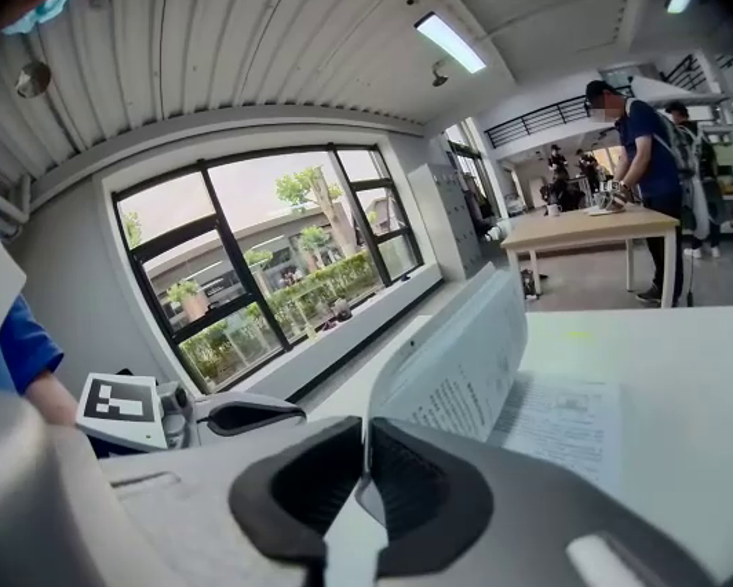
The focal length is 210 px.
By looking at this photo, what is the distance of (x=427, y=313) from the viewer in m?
2.582

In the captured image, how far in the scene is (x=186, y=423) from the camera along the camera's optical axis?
0.415 ft

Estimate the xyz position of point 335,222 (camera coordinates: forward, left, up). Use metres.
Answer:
(2.777, 0.421, 0.974)

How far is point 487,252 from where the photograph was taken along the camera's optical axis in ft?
12.107

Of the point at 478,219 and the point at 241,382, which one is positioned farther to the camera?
the point at 478,219

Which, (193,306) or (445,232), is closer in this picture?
(193,306)

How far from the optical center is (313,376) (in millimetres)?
1992

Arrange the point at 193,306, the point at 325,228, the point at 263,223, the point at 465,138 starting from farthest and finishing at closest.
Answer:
the point at 465,138 → the point at 325,228 → the point at 263,223 → the point at 193,306

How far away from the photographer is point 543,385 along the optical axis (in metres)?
0.213

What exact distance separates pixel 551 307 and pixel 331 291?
7.918ft

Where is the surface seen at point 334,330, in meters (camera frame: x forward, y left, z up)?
(2.197, 0.351, -0.393)

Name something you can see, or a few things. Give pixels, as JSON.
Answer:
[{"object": "distant wooden table", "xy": [589, 225]}, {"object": "cover", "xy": [465, 361]}]

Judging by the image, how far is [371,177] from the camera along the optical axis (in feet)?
10.527

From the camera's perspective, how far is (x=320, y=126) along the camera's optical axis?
226.0cm

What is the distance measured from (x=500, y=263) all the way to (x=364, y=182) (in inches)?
97.83

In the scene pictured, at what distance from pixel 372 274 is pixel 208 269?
6.885 ft

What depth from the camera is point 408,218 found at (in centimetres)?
343.3

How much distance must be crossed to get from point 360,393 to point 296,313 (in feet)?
7.023
